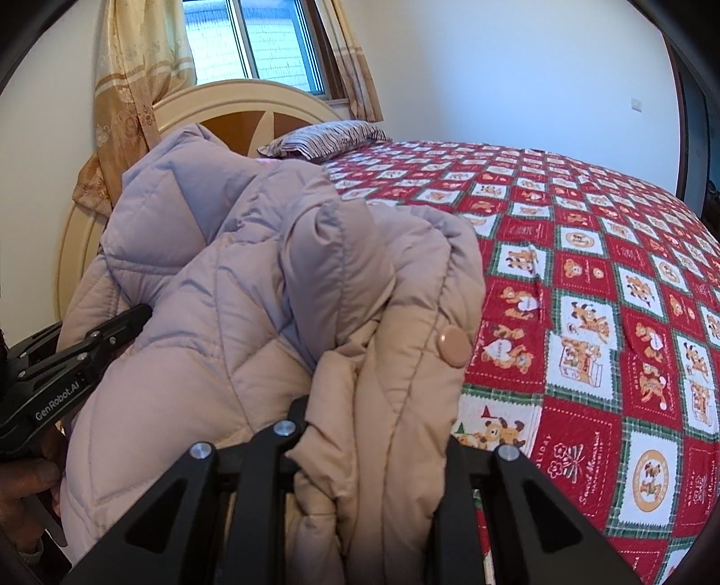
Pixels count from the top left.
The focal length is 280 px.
Question: What's the depth of point (123, 331) in this frame?
Answer: About 13 centimeters.

Question: Would point (334, 138) be more than 250 centimeters from the camera in this shot?
Answer: No.

Question: What's the distance to the bed @ (585, 279) from the camera position?
Answer: About 25 centimeters.

Question: How big is the depth gap between point (322, 164) and point (387, 181)?
Answer: About 40 centimeters.

Question: Work out how far point (189, 199) is from the camera's viewpoint.
Answer: About 15 centimeters.

Question: So how far away from us is point (297, 131) in this picture?
Answer: About 110 centimeters.

Question: Looking at this photo, what's the depth of point (299, 481)?
Answer: About 6 centimeters.

Question: Estimate the true distance between point (387, 181) and the bed @ (585, 279).
Answer: About 53 centimeters.

